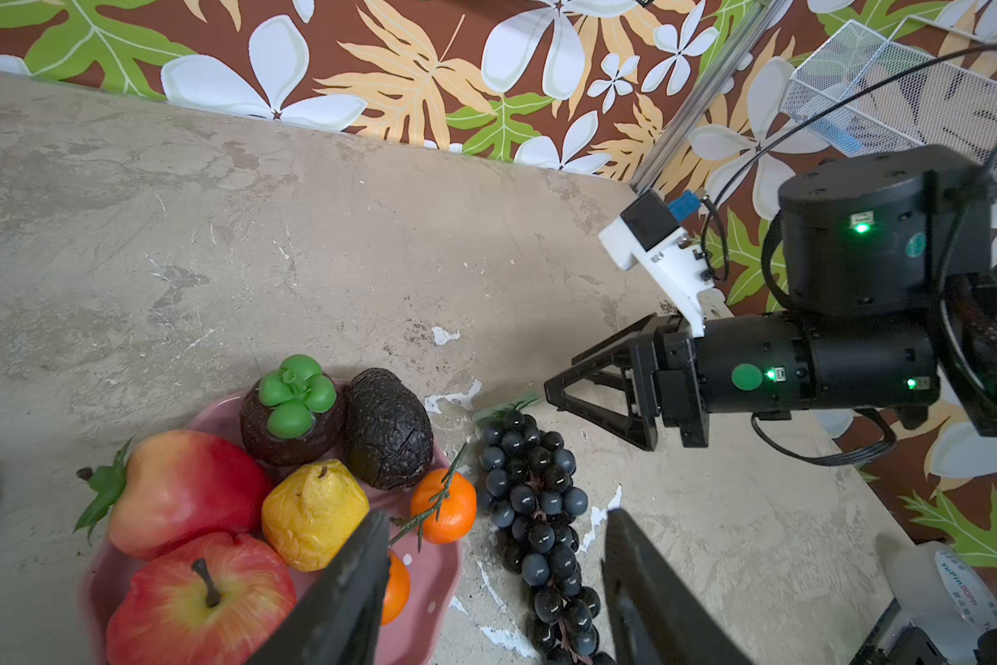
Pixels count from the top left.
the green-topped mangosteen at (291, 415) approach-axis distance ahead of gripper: 11.6 centimeters
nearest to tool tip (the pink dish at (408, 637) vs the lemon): the lemon
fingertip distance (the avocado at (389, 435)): 16.9 centimeters
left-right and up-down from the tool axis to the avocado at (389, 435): left 6.8 centimeters; down 9.0 centimeters
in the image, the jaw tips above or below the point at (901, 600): above
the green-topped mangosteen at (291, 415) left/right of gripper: left
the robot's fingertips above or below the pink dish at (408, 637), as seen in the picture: above
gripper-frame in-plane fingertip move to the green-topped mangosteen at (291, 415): left 12.0 centimeters; down 6.6 centimeters
